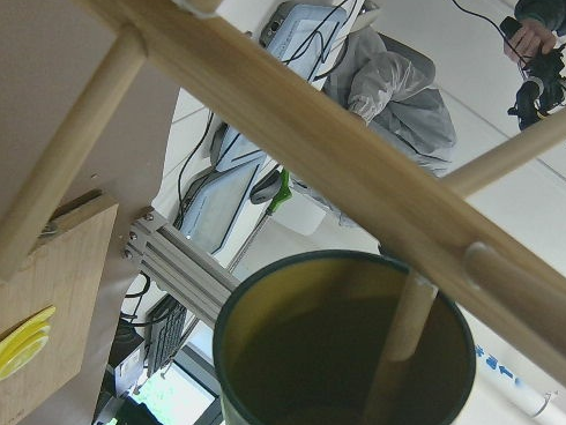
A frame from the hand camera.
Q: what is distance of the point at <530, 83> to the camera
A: Around 95.3 centimetres.
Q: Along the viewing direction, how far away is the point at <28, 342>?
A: Around 48.8 centimetres.
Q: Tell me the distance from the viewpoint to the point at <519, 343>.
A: Around 14.5 centimetres.
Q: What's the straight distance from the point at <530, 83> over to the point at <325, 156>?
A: Around 93.5 centimetres.
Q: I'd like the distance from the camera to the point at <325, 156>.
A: Around 15.2 centimetres.
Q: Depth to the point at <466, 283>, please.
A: Around 14.4 centimetres.
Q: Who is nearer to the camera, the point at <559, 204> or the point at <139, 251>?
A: The point at <139, 251>.
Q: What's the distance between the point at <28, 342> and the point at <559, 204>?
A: Around 232.8 centimetres.
